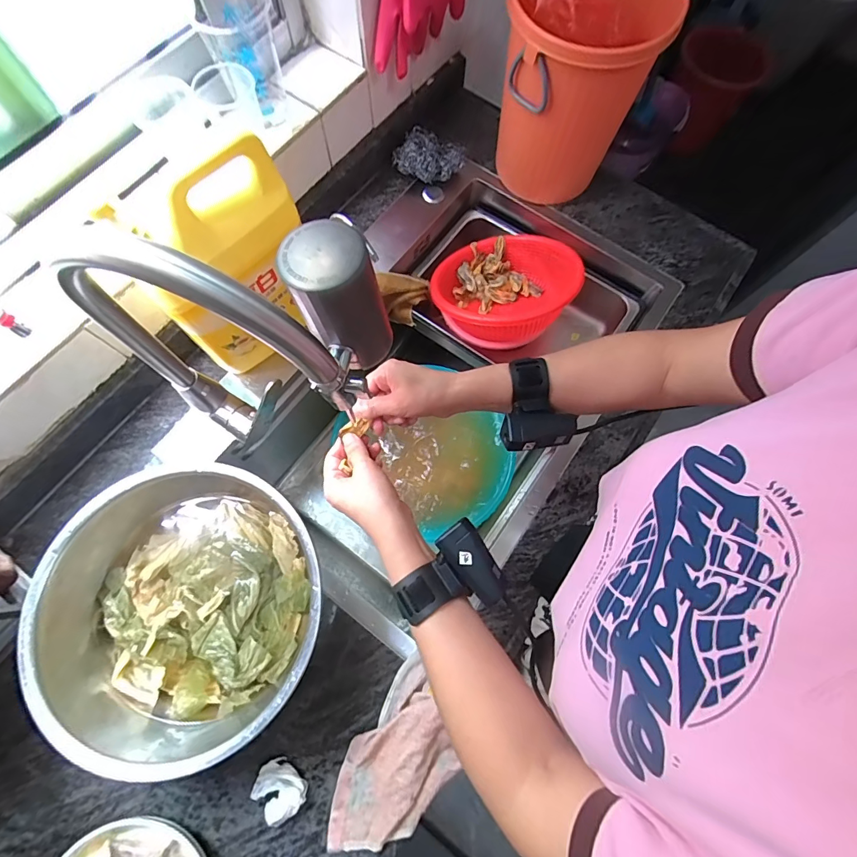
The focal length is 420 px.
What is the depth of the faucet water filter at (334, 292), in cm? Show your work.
Opposite edges: (302, 224), (380, 364)
Physical span ≈ 12.3 cm
Span in pixels = √((380 - 302)² + (364 - 224)²) = 160 px
Depth = focal length · physical span / span in pixels = 420 · 12.3 / 160 = 32.3 cm
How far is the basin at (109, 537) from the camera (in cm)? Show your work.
Opposite edges: (168, 467), (168, 780)
Physical span ≈ 33.8 cm
Span in pixels = 780 - 467 = 313 px
Depth = focal length · physical span / span in pixels = 420 · 33.8 / 313 = 45.4 cm
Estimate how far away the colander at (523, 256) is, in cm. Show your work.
Opposite edges: (430, 282), (584, 282)
Physical span ≈ 25.5 cm
Span in pixels = 584 - 430 = 154 px
Depth = focal length · physical span / span in pixels = 420 · 25.5 / 154 = 69.5 cm
